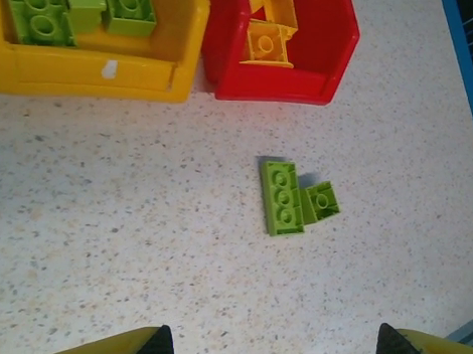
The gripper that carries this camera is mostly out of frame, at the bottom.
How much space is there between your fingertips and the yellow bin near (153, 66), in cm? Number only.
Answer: 22
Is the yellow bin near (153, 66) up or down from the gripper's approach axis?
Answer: up
